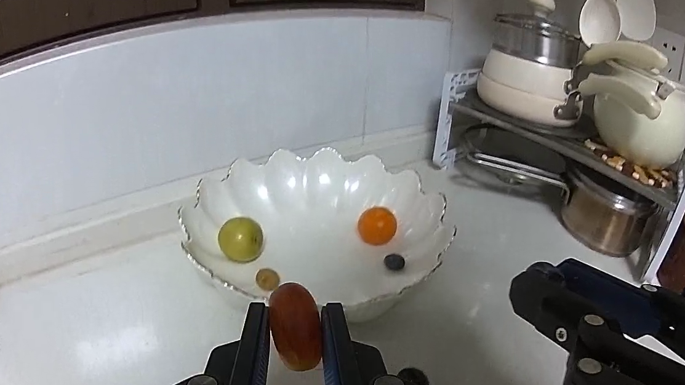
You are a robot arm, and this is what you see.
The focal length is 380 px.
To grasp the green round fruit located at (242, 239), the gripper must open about 0.047 m.
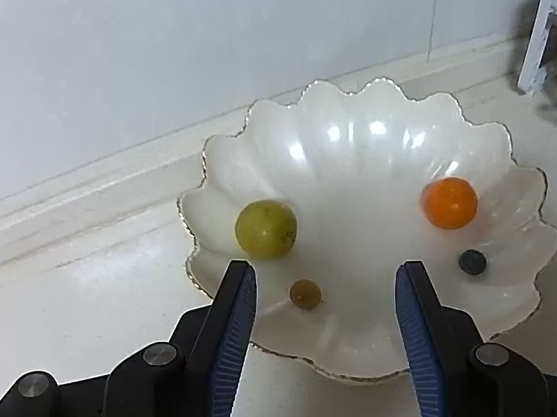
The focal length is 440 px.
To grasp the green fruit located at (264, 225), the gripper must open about 0.047 m.
